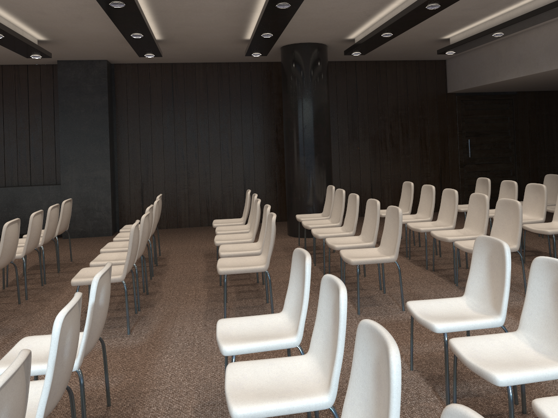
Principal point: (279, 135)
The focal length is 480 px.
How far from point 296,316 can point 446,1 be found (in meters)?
3.56

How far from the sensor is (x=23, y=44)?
6103 millimetres

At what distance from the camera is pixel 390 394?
1422 mm

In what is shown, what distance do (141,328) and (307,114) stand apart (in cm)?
444

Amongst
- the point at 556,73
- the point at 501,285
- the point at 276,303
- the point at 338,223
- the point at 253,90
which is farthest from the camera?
the point at 253,90

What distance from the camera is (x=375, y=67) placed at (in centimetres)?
973

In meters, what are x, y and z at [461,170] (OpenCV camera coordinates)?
(3.81, 0.72, 9.95)

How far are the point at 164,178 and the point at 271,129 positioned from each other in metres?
2.25

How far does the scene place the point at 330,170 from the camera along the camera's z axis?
25.9ft

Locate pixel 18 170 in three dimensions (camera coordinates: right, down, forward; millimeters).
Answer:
(-4733, 641, 8669)

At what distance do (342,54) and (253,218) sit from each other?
432cm

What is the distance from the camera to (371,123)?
31.8ft

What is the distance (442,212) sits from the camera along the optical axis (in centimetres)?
604

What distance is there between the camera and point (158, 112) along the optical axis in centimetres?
907

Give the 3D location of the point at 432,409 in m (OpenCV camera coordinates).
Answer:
(0.87, 1.56, 2.71)

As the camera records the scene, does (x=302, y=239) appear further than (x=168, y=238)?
No

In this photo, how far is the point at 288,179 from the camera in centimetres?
789

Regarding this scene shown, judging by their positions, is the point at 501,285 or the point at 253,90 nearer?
the point at 501,285

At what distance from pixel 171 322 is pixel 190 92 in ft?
18.3

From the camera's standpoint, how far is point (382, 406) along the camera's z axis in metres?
1.57

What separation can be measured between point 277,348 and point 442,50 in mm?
6369

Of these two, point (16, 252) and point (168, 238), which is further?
point (168, 238)

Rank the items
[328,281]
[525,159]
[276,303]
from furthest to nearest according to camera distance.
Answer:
1. [525,159]
2. [276,303]
3. [328,281]
